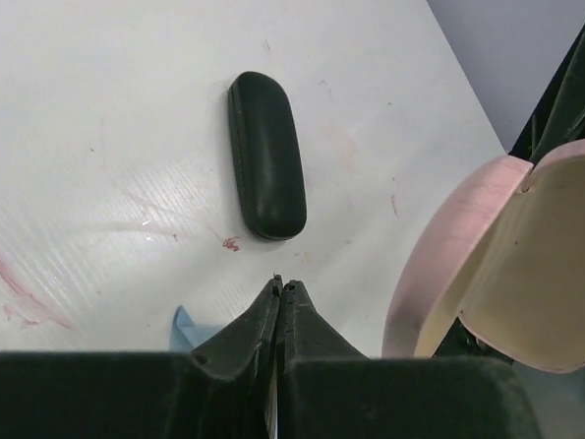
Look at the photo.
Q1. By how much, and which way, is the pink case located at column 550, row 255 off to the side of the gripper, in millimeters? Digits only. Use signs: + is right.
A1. +98

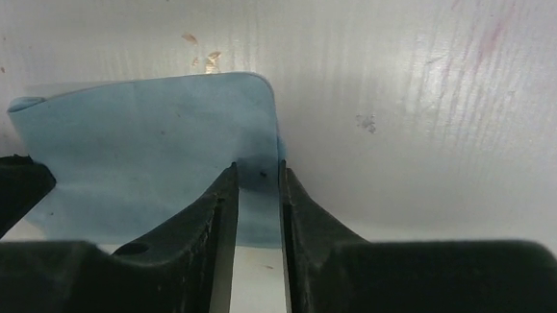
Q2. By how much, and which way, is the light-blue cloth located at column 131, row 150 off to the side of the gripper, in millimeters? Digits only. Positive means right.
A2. -54

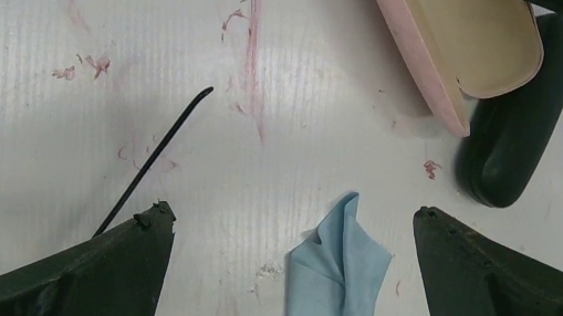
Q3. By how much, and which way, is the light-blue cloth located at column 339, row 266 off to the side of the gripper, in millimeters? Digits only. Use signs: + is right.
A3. +23

